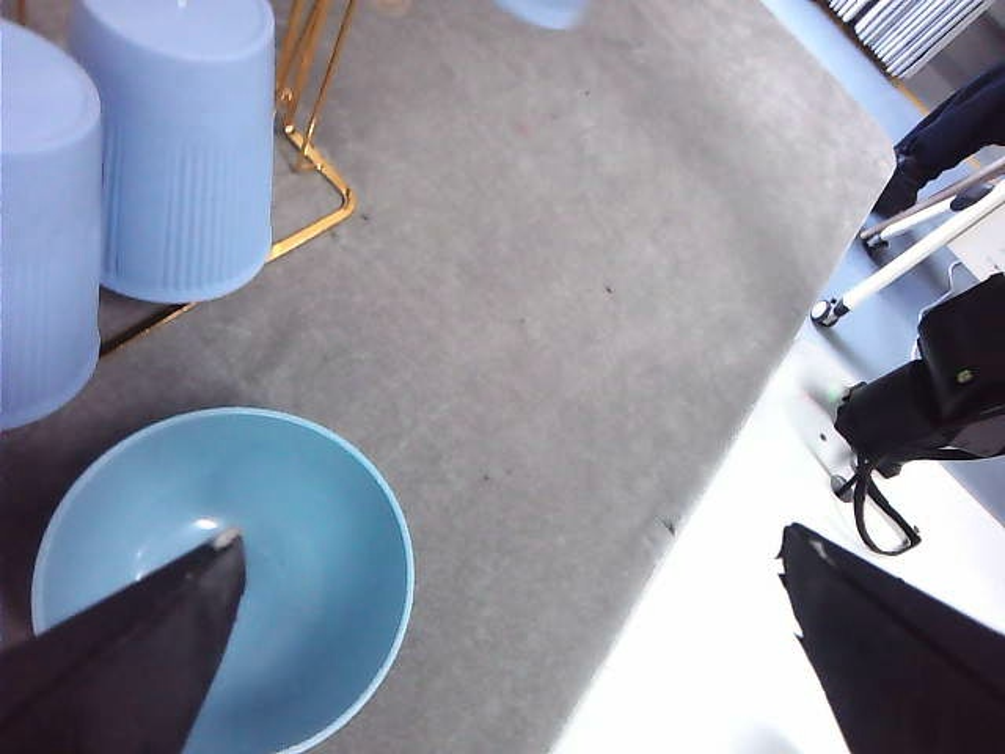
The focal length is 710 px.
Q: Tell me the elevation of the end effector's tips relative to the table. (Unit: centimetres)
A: 20.8 cm
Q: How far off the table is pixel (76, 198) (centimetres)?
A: 12.6 cm
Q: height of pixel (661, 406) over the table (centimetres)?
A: 0.0 cm
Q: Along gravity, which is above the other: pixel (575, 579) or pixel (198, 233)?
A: Pixel (198, 233)
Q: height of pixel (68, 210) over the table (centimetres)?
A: 12.4 cm
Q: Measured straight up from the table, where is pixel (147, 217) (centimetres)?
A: 8.6 cm
